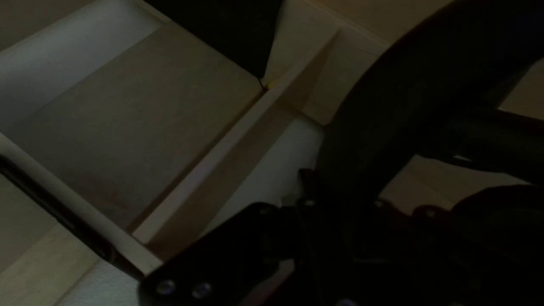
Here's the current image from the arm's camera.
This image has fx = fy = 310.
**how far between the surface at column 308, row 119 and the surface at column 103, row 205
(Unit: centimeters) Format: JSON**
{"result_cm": 47.8}

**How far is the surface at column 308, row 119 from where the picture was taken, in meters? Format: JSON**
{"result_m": 0.755}

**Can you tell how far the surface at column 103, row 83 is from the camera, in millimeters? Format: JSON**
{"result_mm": 714}

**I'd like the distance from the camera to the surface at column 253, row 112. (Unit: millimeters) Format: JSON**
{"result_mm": 430}

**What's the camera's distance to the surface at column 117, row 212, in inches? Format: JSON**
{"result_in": 23.7}

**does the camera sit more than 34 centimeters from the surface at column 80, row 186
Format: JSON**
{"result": true}

